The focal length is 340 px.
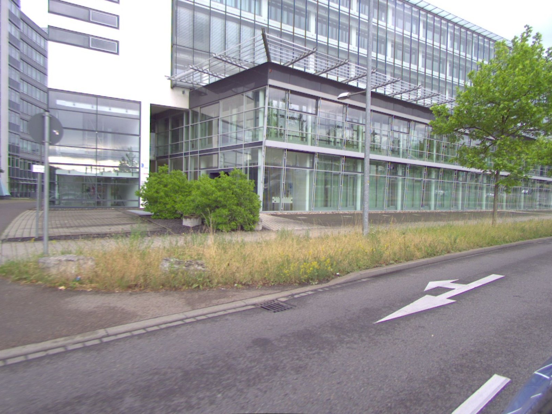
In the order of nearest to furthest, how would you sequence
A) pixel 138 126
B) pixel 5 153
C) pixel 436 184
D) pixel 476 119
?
pixel 476 119 → pixel 138 126 → pixel 436 184 → pixel 5 153

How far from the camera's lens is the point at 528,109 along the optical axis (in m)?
15.1

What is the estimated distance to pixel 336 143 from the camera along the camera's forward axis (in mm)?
25178

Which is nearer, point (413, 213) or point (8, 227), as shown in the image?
point (8, 227)

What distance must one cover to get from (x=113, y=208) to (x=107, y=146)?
5167 millimetres

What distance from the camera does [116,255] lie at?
19.7 feet

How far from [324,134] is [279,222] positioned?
8711mm

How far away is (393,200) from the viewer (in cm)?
3034

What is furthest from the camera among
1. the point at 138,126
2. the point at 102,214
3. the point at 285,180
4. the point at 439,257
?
the point at 138,126

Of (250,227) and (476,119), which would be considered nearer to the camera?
(250,227)

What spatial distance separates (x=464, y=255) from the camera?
34.2ft

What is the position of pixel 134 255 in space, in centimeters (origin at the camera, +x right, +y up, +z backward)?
(-273, -91, -660)

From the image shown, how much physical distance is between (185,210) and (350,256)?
973cm

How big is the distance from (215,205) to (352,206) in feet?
50.0

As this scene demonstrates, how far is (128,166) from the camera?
2459 cm

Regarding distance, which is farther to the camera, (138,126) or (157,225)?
(138,126)

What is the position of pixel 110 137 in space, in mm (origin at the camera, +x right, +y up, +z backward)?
(-12551, 5086, -25699)

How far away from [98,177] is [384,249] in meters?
21.4

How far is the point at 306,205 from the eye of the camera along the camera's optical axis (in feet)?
78.6

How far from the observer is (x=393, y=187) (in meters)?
30.3

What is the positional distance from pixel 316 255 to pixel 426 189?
1119 inches

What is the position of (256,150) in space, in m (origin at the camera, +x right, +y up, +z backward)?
(-1.38, 3.77, -23.68)

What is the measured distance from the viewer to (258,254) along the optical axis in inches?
284
